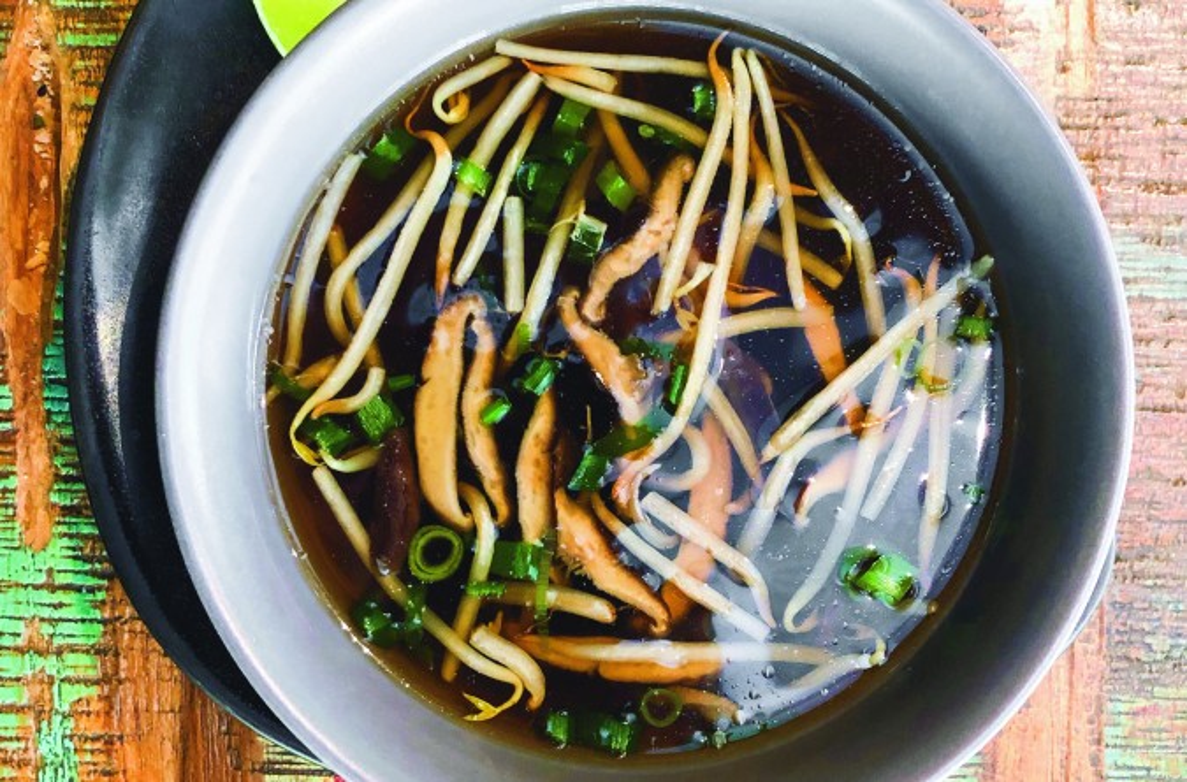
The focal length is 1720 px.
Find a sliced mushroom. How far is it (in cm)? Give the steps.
Position in the image: (444, 410)
Endpoints: (436, 514), (454, 299)
Apparent size = √((454 − 436)² + (514 − 299)²) = 216 px
Actual size ≈ 3.8 cm
Distance = focal length × actual size ÷ apparent size = 1720 × 3.8 ÷ 216 = 30.3 cm
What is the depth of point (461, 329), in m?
0.304
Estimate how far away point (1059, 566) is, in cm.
28.9
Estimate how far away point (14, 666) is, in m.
0.334
